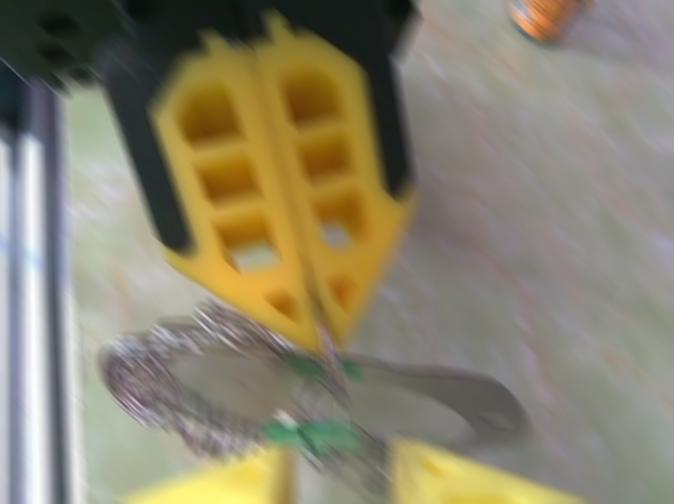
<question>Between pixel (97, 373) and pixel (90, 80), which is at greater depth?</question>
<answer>pixel (97, 373)</answer>
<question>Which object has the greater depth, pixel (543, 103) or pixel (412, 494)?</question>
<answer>pixel (543, 103)</answer>
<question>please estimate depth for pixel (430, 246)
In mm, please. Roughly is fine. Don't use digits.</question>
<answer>three hundred thirty millimetres</answer>
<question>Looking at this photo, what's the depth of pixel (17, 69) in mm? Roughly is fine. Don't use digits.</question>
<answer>one hundred eleven millimetres</answer>
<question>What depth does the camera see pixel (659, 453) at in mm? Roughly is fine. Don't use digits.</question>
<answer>two hundred ninety-eight millimetres</answer>
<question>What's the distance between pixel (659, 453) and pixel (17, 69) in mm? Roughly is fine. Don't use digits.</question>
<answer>three hundred sixty-one millimetres</answer>
